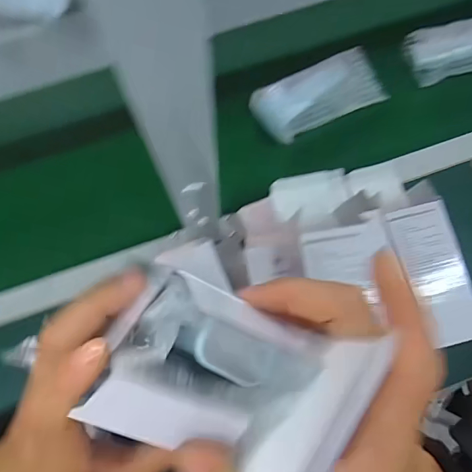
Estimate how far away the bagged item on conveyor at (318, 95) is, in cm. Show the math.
Endpoints: (260, 124), (374, 70)
Actual size ~ 19.3 cm
Size in the image = sqrt((374 - 260)**2 + (124 - 70)**2) = 126 px
Focal length ~ 420 px
Depth = focal length * actual size / size in the image = 420 * 19.3 / 126 = 64.3 cm
